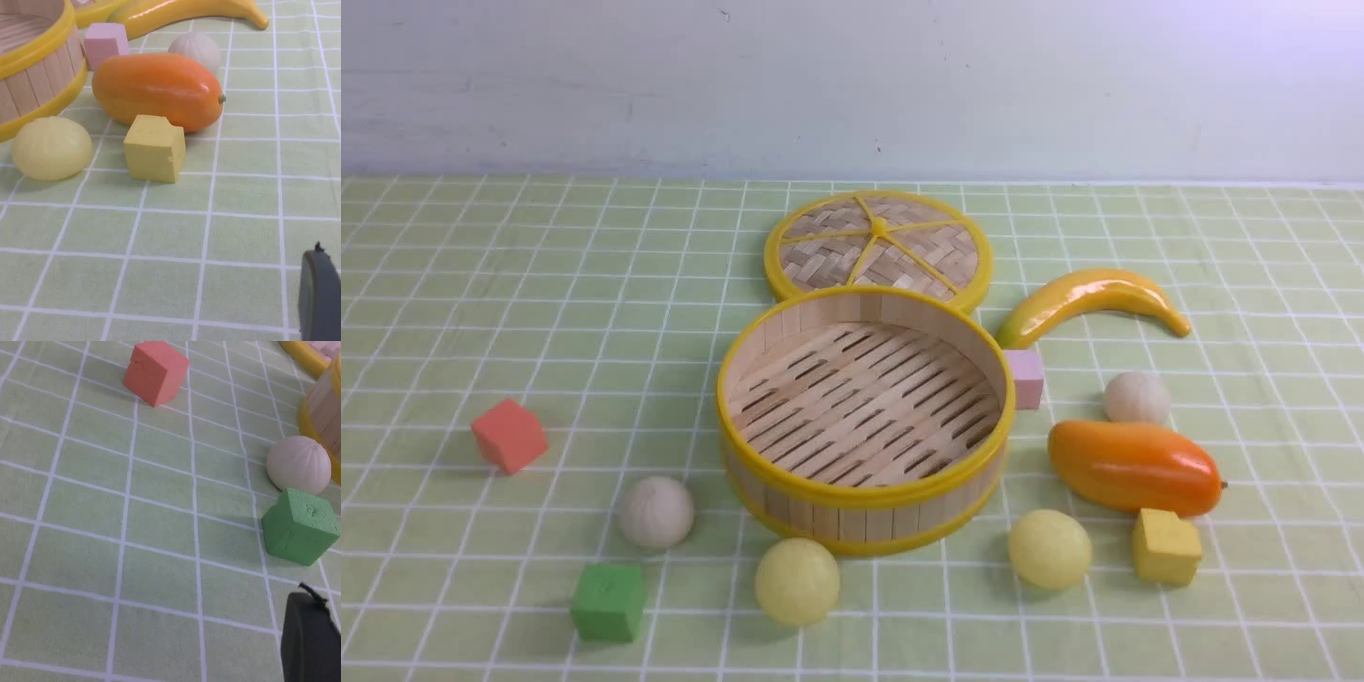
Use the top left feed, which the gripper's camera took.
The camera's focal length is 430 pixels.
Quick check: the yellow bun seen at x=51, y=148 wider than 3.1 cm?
yes
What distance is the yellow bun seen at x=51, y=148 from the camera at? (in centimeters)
about 30.6 cm
